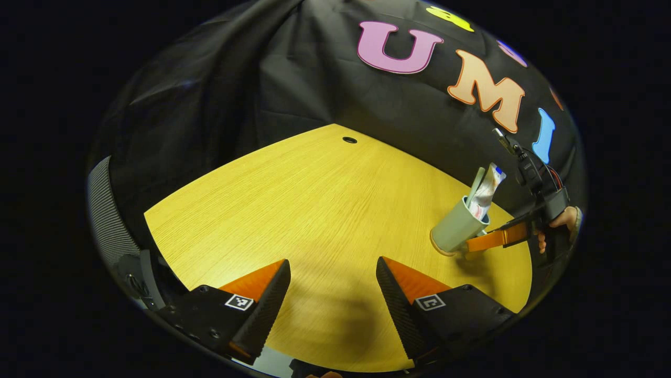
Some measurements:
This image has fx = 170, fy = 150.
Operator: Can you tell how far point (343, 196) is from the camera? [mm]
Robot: Approximately 337 millimeters
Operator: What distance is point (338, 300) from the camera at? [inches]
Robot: Approximately 7.1 inches
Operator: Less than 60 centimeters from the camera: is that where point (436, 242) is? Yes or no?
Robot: Yes
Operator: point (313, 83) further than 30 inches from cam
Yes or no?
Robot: No
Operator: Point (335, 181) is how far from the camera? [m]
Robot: Approximately 0.367 meters
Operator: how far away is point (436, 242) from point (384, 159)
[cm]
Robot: Approximately 33.0 centimeters
